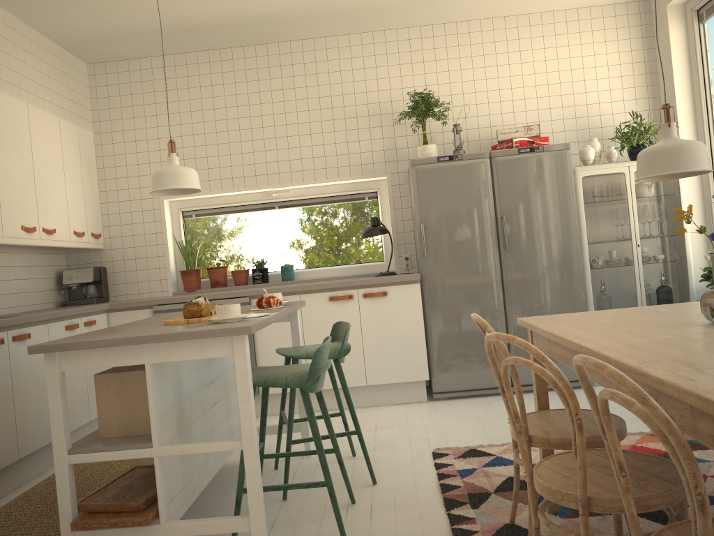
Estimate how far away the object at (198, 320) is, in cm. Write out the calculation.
Edges: (163, 322), (243, 317)
Physical size ≈ 34.5 cm
Apparent size = sqrt((243 - 163)^2 + (322 - 317)^2) = 80 px
Focal length ≈ 620 px
Distance from the camera = focal length * physical size / apparent size = 620 * 34.5 / 80 = 267.4 cm
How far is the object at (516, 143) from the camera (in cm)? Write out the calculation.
Edges: (491, 146), (548, 140)
Physical size ≈ 43.5 cm
Apparent size = sqrt((548 - 491)^2 + (146 - 140)^2) = 57 px
Distance from the camera = focal length * physical size / apparent size = 620 * 43.5 / 57 = 473.2 cm
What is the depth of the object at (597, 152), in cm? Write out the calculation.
Edges: (593, 137), (598, 164)
Physical size ≈ 19.8 cm
Apparent size = sqrt((598 - 593)^2 + (164 - 137)^2) = 27 px
Distance from the camera = focal length * physical size / apparent size = 620 * 19.8 / 27 = 454.7 cm
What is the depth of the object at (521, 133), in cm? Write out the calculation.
Edges: (496, 135), (539, 129)
Physical size ≈ 32.6 cm
Apparent size = sqrt((539 - 496)^2 + (135 - 129)^2) = 43 px
Distance from the camera = focal length * physical size / apparent size = 620 * 32.6 / 43 = 470.0 cm
